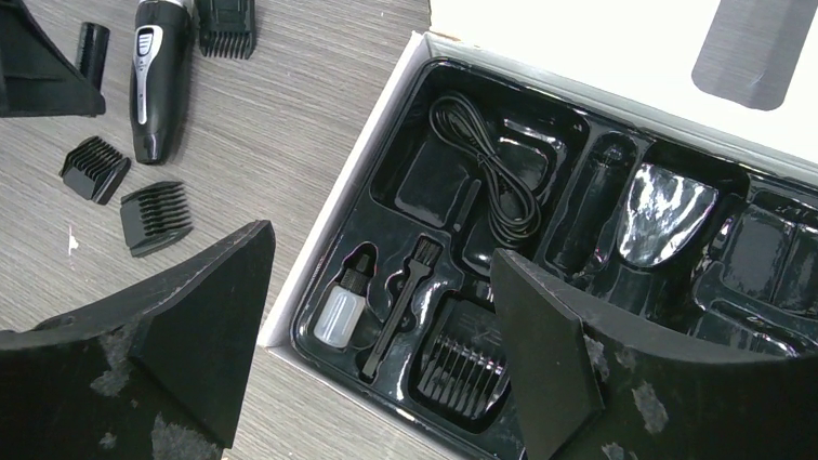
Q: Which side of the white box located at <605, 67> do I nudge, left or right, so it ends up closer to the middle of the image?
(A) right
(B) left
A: A
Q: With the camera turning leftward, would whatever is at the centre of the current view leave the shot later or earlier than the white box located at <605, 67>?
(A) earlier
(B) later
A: B
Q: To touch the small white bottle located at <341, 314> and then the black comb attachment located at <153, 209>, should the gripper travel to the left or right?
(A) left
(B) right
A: A
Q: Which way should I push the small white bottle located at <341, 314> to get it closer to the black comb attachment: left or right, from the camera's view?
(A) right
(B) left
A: B
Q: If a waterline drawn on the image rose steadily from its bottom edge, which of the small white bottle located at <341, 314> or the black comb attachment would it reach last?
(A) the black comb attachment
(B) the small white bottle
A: A
